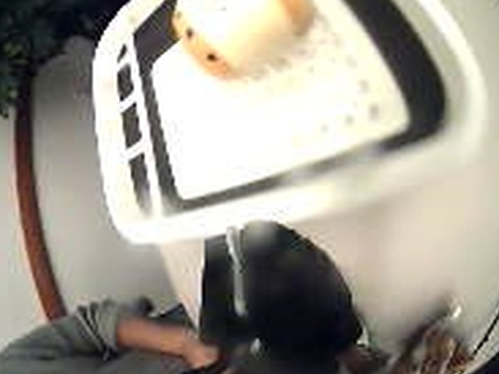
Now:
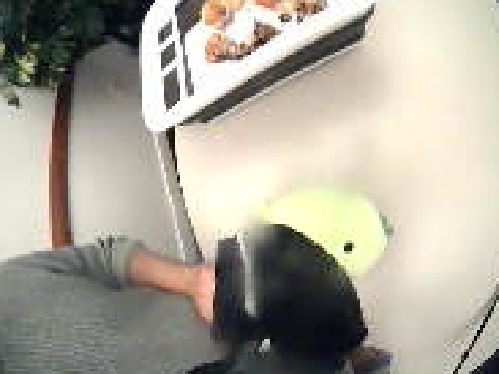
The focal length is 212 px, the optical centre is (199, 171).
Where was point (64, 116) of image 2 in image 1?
[27, 134]
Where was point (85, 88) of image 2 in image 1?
[46, 100]
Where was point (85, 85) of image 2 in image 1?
[45, 97]
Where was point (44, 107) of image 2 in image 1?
[4, 130]
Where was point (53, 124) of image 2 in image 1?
[15, 148]
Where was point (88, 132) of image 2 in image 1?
[54, 148]
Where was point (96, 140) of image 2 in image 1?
[65, 155]
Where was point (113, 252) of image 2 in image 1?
[98, 321]
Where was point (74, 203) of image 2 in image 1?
[50, 230]
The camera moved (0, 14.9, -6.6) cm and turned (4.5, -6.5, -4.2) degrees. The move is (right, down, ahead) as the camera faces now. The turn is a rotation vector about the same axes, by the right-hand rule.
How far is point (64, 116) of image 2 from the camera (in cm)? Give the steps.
Same point in image 1: (27, 134)
Lens distortion: too large to triangulate
Estimated depth ~ 115.5 cm
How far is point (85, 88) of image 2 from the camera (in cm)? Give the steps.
Same point in image 1: (46, 100)
Lens distortion: too large to triangulate
Estimated depth ~ 136.1 cm
